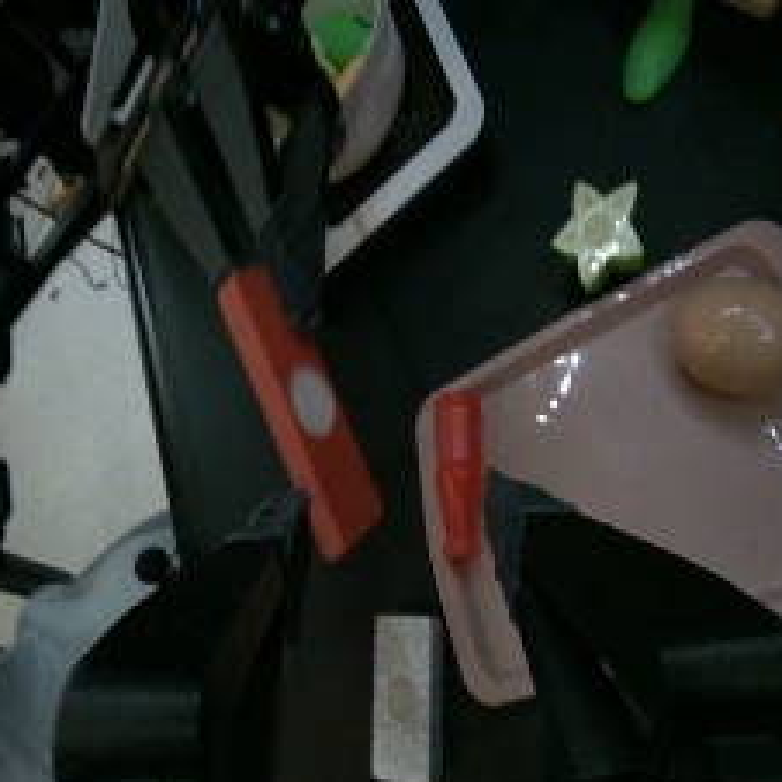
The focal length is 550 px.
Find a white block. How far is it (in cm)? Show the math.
Pixel: (410, 648)
Edge pixels: (375, 702), (441, 702)
Span in pixels = 441 - 375 = 66 px
Actual span: about 4.2 cm
Distance from the camera = focal length * actual span / span in pixels = 550 * 4.2 / 66 = 35.0 cm
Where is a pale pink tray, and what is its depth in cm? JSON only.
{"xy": [596, 410], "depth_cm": 32.9}
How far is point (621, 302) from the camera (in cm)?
32.7
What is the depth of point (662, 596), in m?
0.082
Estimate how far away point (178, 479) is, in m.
0.499
